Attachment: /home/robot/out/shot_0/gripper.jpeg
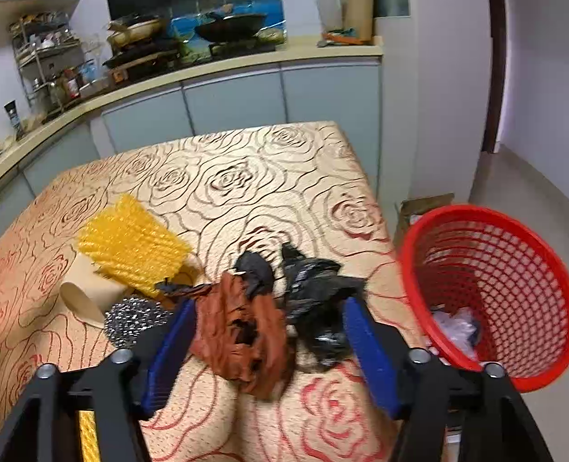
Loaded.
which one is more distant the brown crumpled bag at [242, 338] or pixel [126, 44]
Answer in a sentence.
Between the brown crumpled bag at [242, 338] and pixel [126, 44], the more distant from the lens is pixel [126, 44].
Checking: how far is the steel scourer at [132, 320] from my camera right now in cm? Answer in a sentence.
The photo places the steel scourer at [132, 320] at a depth of 14.6 centimetres.
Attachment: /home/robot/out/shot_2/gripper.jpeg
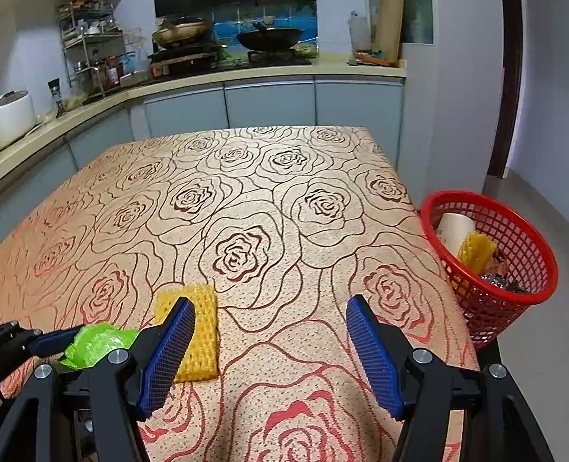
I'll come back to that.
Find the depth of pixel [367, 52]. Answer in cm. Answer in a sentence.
Seen from the camera, pixel [367, 52] lies at a depth of 125.5 centimetres.
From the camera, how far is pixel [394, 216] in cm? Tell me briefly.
The depth of pixel [394, 216] is 30.2 centimetres.
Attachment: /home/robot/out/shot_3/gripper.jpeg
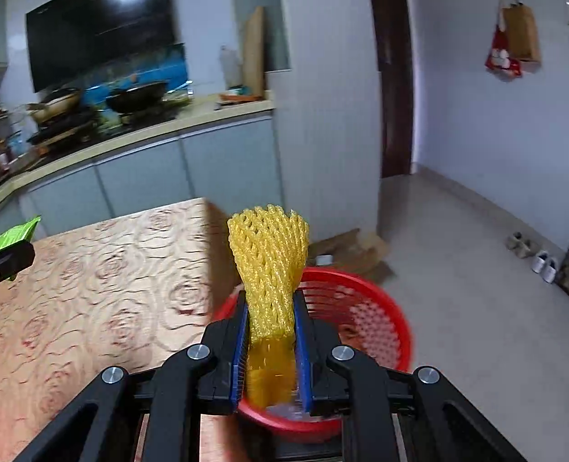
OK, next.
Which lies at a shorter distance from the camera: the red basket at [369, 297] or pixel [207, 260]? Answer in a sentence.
In the comparison between the red basket at [369, 297] and pixel [207, 260], the closer to the camera is the red basket at [369, 297].
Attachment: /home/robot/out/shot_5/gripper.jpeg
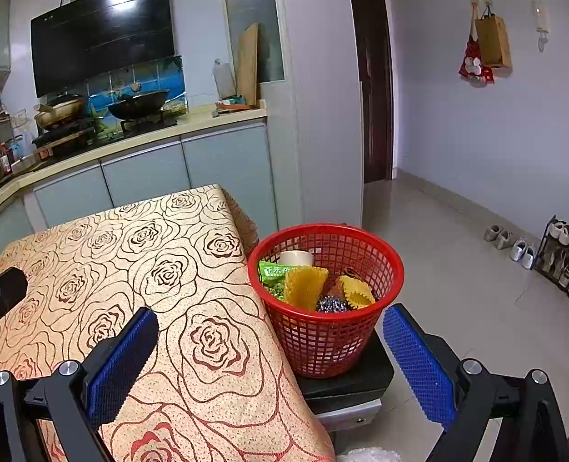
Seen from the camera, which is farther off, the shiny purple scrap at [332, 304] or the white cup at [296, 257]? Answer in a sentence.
Comparing the shiny purple scrap at [332, 304] with the white cup at [296, 257], the object at greater depth is the white cup.
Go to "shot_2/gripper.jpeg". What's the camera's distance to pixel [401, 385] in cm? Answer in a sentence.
The estimated depth of pixel [401, 385] from the camera is 6.5 centimetres.
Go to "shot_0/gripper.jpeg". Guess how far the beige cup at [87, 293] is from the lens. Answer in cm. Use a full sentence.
The distance from the camera to the beige cup at [87, 293] comes out to 16.1 centimetres.
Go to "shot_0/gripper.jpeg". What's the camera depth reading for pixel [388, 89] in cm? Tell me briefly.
The distance from the camera to pixel [388, 89] is 88.4 centimetres.
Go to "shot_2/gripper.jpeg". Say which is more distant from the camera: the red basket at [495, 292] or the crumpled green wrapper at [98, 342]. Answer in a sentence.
Depth comparison of the red basket at [495, 292] and the crumpled green wrapper at [98, 342]: the farther is the red basket.
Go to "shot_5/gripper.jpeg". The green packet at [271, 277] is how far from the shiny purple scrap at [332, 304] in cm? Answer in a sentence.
Measured in 3D, the distance from the shiny purple scrap at [332, 304] to the green packet at [271, 277] is 8.8 centimetres.
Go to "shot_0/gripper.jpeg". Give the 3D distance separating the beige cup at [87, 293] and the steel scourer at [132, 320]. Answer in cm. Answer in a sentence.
The distance separating the beige cup at [87, 293] and the steel scourer at [132, 320] is roughly 5.2 centimetres.
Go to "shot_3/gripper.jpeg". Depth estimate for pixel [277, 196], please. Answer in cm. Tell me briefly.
Pixel [277, 196] sits 125.0 centimetres from the camera.
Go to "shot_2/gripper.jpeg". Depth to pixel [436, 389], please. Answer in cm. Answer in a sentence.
From where the picture was taken, pixel [436, 389] is about 5.9 centimetres away.
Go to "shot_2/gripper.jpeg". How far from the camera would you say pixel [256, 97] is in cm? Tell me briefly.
The depth at pixel [256, 97] is 102.3 centimetres.
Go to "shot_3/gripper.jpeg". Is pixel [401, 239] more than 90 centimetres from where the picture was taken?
yes
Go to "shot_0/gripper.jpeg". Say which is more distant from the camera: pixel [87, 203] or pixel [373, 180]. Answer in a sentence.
Checking pixel [87, 203] against pixel [373, 180], the farther from the camera turns out to be pixel [373, 180].
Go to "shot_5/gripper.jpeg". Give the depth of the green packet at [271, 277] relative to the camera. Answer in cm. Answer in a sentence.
The photo places the green packet at [271, 277] at a depth of 36.7 centimetres.
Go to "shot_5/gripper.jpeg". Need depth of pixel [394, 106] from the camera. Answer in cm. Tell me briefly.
The photo places pixel [394, 106] at a depth of 209.7 centimetres.
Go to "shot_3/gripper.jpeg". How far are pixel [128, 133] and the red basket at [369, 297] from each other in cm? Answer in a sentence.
The distance separating pixel [128, 133] and the red basket at [369, 297] is roughly 102.4 centimetres.
